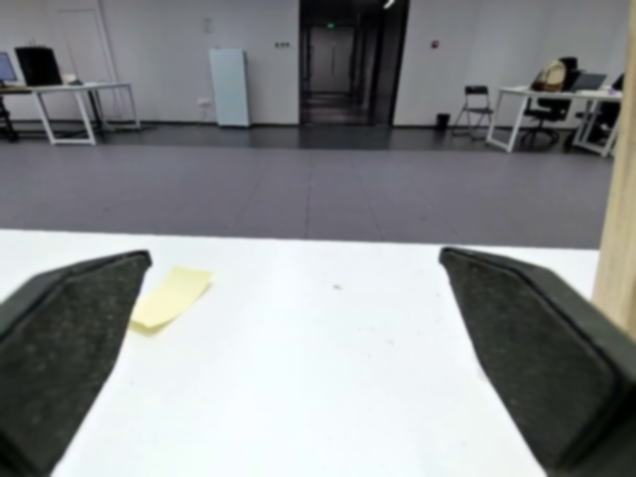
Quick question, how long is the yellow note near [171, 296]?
roughly 0.081m

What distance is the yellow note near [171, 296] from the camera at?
roughly 0.296m

